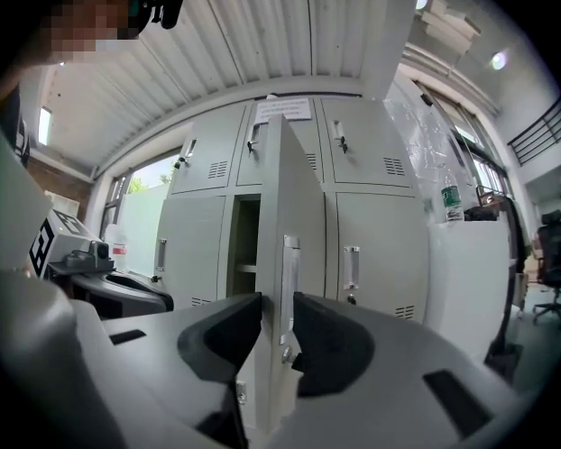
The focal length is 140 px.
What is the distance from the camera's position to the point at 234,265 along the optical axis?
37.3cm

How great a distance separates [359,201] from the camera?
337 mm

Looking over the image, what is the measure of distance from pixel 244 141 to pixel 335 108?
37.3 cm

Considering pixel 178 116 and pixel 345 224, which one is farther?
pixel 178 116

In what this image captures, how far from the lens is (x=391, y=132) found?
1.206 ft

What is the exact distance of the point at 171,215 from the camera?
40.0 centimetres

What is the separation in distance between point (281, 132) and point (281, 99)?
21.54 inches

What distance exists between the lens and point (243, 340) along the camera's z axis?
0.08 m

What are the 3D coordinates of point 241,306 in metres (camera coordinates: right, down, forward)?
(-0.027, 0.056, 0.083)

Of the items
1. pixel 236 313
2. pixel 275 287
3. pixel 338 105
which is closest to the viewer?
pixel 236 313

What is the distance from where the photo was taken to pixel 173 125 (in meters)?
1.26

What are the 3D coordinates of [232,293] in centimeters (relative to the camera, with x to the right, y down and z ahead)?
(-13.8, 19.9, 35.5)

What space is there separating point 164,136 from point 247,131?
1869mm

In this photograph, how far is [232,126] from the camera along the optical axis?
0.47 meters

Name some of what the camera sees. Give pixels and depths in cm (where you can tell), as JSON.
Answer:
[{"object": "door", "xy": [278, 218], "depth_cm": 12.0}, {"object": "metal handle", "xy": [286, 282]}]

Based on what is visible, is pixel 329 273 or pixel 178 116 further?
pixel 178 116

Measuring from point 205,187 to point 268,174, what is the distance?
0.38 m

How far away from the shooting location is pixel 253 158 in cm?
41.2
